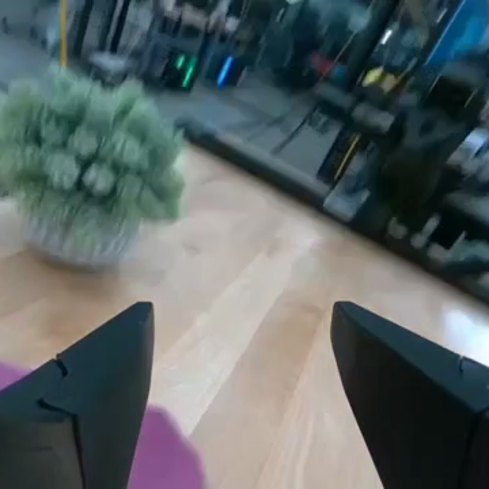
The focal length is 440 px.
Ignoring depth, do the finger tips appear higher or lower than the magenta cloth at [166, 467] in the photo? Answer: Higher
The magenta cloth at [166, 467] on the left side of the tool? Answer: Yes
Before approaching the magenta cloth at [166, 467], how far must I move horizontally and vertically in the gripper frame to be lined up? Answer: Left: 3.0 centimetres / down: 11.0 centimetres
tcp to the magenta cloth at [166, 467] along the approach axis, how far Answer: Approx. 6.0 centimetres
